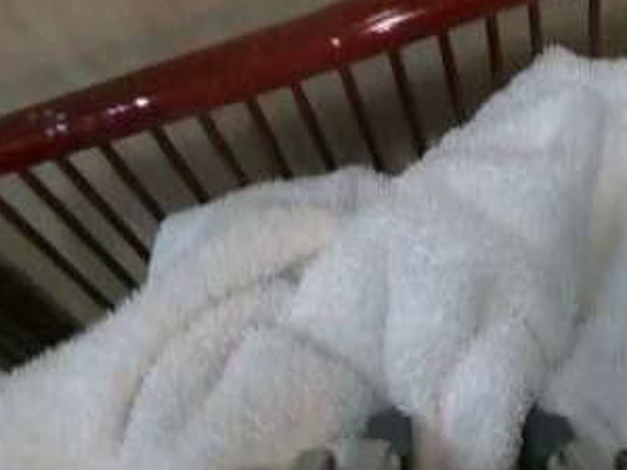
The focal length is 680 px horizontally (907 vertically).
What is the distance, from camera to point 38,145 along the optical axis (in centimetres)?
26.8

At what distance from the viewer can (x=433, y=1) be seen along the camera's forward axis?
22.7 centimetres

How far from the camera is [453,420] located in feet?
0.603

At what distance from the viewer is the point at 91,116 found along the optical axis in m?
0.262

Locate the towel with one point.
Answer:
(594, 248)
